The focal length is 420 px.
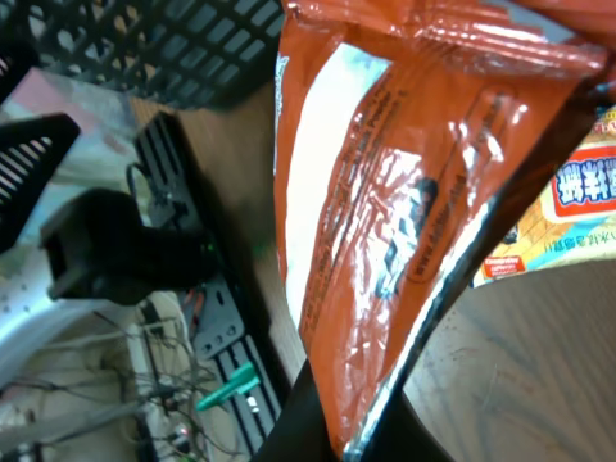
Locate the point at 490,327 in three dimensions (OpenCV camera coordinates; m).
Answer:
(0.138, 0.073, 0.303)

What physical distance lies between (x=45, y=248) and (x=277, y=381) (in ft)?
0.742

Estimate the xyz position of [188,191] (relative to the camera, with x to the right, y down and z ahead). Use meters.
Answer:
(-0.132, -0.043, 0.472)

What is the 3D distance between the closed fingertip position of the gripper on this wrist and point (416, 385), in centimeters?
26.5

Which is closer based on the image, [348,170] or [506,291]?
[348,170]

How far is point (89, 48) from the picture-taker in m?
0.321

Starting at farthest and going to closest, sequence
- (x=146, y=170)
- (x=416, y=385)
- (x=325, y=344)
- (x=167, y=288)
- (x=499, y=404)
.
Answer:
(x=146, y=170)
(x=167, y=288)
(x=416, y=385)
(x=499, y=404)
(x=325, y=344)

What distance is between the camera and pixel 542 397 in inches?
10.97

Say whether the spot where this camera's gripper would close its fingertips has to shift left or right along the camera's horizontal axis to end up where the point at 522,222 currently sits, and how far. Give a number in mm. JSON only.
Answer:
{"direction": "right", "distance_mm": 136}

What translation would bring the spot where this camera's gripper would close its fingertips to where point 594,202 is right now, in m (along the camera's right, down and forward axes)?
(0.173, -0.052, 0.151)

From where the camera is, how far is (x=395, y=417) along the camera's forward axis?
0.207 ft

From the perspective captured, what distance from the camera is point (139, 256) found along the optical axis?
0.356 m

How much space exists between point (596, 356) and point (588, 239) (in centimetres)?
8.2

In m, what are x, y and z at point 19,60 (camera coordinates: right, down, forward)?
(-0.186, -0.110, 0.281)

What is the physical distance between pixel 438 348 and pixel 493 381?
0.046 meters

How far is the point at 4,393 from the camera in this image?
1.475 feet

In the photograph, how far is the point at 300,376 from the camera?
0.079 m

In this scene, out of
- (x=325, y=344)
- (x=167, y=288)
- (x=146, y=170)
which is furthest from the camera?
(x=146, y=170)

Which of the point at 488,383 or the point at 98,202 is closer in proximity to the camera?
the point at 488,383

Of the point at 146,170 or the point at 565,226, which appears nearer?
the point at 565,226

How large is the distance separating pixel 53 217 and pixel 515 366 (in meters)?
0.379

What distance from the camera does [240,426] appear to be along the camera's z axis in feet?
1.300

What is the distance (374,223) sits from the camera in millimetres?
69

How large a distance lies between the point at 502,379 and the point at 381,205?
285 millimetres

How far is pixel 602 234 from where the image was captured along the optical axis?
24.3 centimetres

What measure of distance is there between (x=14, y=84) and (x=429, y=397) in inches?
14.52

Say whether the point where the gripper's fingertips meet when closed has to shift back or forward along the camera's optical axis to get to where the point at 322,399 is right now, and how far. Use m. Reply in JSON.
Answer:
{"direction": "back", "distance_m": 0.026}
